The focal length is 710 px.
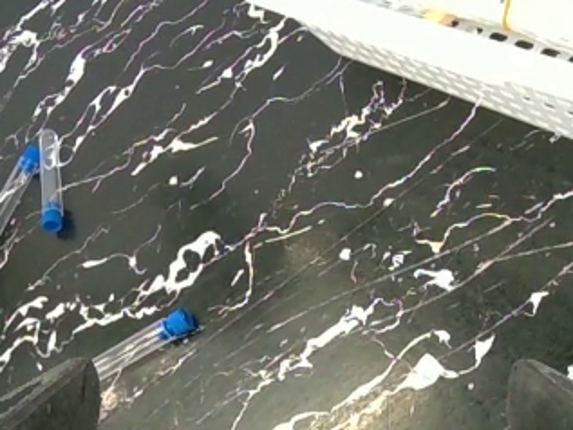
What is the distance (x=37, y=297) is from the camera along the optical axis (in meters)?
0.46

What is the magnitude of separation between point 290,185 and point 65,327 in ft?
0.54

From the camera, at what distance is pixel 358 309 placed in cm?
35.9

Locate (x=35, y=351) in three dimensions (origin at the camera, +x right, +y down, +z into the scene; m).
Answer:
(-0.157, 0.086, 0.440)

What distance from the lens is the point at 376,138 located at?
405 mm

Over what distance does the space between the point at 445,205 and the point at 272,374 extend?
12.6cm

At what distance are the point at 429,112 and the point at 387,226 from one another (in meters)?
0.07

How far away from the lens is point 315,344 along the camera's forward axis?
361 millimetres

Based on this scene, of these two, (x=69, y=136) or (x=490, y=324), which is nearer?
(x=490, y=324)

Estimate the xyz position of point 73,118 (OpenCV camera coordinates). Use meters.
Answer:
(-0.155, -0.069, 0.529)

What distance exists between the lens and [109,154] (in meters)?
0.49

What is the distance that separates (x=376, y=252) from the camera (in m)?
0.37

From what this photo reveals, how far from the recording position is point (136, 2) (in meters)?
0.56

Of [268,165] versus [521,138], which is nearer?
[521,138]

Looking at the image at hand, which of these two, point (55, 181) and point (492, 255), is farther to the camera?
point (55, 181)

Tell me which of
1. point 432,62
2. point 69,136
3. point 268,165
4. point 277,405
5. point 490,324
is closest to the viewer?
point 432,62

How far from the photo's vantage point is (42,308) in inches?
17.91

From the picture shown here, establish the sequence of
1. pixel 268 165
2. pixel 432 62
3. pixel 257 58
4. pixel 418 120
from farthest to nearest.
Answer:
pixel 257 58 → pixel 268 165 → pixel 418 120 → pixel 432 62

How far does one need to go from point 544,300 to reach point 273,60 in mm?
239

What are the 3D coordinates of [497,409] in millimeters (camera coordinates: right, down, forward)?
(95, 87, 307)

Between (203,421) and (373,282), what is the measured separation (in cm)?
11.6

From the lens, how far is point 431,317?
341mm

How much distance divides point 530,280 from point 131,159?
10.86 inches
